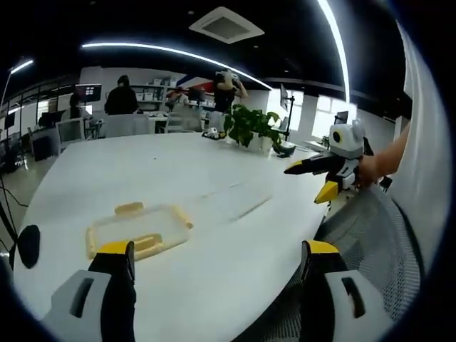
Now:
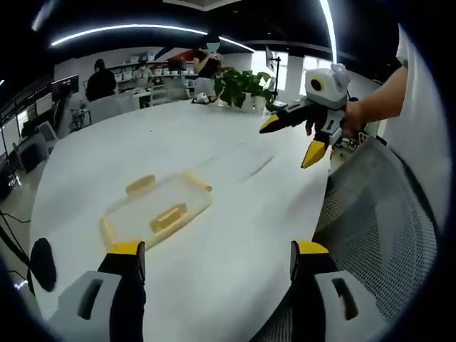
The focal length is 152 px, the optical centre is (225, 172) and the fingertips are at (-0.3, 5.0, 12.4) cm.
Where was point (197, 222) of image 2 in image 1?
[171, 253]
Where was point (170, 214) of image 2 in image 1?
[143, 241]
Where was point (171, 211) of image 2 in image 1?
[145, 238]
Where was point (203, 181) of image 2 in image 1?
[186, 218]
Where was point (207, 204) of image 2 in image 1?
[183, 239]
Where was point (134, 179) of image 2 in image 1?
[123, 202]
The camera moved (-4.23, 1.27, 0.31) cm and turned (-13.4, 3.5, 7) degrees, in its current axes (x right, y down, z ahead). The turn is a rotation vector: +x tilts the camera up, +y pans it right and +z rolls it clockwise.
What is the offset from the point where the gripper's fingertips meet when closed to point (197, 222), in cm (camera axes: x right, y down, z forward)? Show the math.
In image 1: (171, 253)
Lens distortion: too large to triangulate
Depth by eye ≈ 21.4 cm
Right of the camera ≈ -4.1 cm
Down from the camera ≈ 7.4 cm
Offset = (right, down, depth) - fingertips = (-4.1, 7.4, 21.4) - (-0.3, 5.0, 12.4) = (-3.8, 2.4, 9.0) cm
Would closing now pinch that exact spot? no
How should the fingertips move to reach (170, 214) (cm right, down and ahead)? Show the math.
In image 1: (143, 241)
Lens distortion: too large to triangulate
Depth by eye ≈ 18.3 cm
Right of the camera ≈ -7.1 cm
Down from the camera ≈ 5.5 cm
Offset = (right, down, depth) - fingertips = (-7.1, 5.5, 18.3) - (-0.3, 5.0, 12.4) = (-6.8, 0.5, 5.9) cm
Would closing now pinch that exact spot? no
